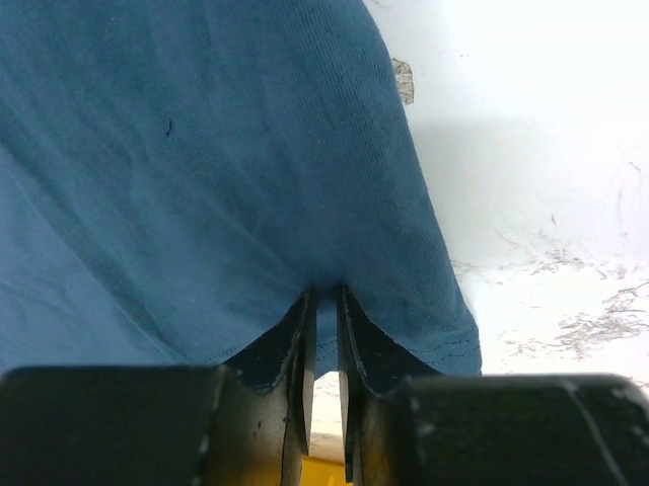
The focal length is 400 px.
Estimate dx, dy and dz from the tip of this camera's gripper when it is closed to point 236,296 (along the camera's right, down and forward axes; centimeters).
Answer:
(-3.5, 0.2, 0.8)

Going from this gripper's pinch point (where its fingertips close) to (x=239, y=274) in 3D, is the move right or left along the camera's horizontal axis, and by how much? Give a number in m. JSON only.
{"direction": "left", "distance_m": 0.032}

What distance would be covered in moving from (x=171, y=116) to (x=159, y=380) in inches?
3.72

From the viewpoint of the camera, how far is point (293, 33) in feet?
0.284

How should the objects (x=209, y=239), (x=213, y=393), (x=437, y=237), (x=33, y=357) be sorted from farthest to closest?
(x=33, y=357)
(x=209, y=239)
(x=437, y=237)
(x=213, y=393)

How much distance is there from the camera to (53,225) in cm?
14.7

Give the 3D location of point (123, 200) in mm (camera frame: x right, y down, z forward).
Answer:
(-70, -15, 134)

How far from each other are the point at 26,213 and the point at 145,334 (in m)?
0.073

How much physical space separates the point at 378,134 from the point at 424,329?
79mm

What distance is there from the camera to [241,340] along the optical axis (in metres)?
0.175

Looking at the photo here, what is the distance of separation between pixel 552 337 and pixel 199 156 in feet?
0.454

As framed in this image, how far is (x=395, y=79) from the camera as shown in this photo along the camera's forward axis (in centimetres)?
9.3

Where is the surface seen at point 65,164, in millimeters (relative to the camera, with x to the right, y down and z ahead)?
(-86, -26, 128)

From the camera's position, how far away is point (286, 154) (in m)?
0.110

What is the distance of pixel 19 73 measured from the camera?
10.9cm

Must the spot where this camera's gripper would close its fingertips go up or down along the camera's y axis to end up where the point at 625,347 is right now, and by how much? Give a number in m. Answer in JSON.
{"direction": "down", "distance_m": 0.019}

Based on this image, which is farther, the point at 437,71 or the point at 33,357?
the point at 33,357

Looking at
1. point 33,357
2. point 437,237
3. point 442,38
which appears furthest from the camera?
point 33,357

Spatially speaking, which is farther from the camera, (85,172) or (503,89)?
(85,172)

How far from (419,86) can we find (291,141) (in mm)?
35

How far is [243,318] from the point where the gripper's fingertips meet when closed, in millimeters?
40

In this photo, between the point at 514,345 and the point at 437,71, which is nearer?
the point at 437,71

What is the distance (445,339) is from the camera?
0.487 ft

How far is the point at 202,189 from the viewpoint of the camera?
12.4 cm

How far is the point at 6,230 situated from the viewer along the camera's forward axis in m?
0.157

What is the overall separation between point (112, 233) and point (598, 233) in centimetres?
16.1

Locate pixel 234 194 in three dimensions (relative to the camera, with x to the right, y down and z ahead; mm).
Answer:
(-30, -15, 123)
